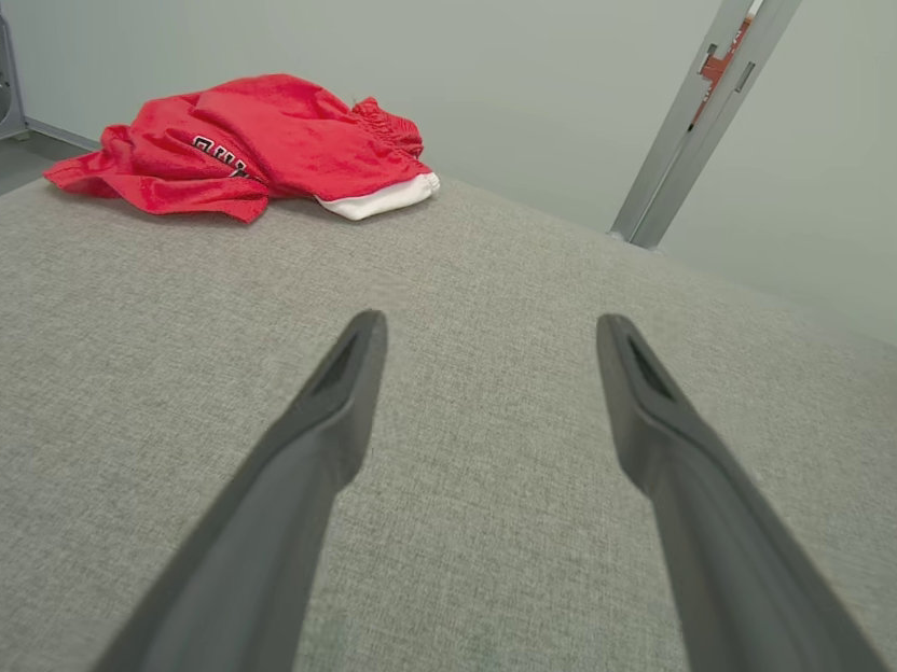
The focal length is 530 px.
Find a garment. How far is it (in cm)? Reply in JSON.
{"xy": [257, 139], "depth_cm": 31.1}
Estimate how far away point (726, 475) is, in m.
0.068
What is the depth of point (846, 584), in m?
0.214
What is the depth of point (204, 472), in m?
0.181
